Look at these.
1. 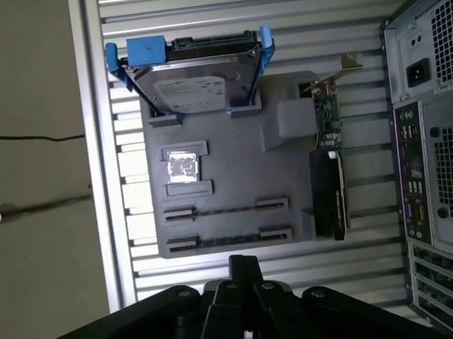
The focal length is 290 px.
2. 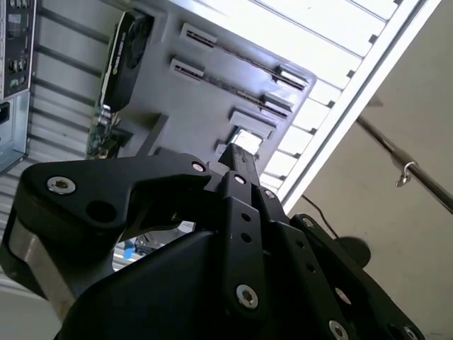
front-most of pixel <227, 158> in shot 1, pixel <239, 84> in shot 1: Pixel <239, 84> in shot 1.
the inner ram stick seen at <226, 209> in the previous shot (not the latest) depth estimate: 35.4cm.
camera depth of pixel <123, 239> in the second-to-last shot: 36.0cm.
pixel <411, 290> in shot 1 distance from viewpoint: 35.6cm.
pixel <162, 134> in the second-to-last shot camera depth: 35.1cm.
